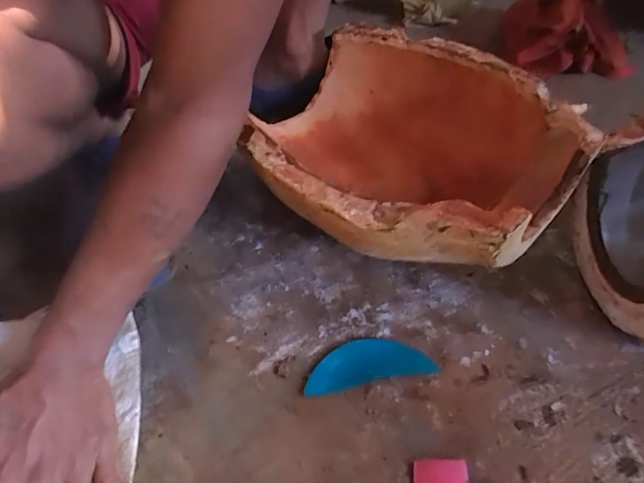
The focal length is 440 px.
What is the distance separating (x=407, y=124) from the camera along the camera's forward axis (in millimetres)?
551

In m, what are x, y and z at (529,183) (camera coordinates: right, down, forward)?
(0.198, -0.055, 0.416)

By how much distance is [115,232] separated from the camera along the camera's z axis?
33.4cm

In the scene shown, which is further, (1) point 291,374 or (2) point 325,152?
(2) point 325,152

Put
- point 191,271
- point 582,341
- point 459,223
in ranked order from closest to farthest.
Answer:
point 459,223 → point 582,341 → point 191,271

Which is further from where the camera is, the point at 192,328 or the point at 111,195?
the point at 192,328

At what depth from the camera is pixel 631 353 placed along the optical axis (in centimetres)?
40.3

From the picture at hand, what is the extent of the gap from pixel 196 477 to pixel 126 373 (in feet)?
0.371

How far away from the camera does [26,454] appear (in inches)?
12.71

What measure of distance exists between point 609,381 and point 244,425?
0.332m

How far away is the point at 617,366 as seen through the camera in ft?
1.307

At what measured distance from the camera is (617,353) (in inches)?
15.82

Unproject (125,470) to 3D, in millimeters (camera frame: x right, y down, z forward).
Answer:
(-158, 185, 351)

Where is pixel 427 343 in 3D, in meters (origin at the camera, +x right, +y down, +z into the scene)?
(0.103, 0.099, 0.424)

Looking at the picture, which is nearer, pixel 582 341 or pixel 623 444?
pixel 623 444

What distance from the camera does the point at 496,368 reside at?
40.5cm

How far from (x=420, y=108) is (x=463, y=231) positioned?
0.273m

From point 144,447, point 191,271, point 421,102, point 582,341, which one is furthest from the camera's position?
point 421,102

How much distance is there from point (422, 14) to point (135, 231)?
72.0 cm

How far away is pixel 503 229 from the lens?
0.305 metres

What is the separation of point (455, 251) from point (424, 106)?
260 mm

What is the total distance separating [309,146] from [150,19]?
0.231 metres

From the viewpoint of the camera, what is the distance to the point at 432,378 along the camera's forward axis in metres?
0.396
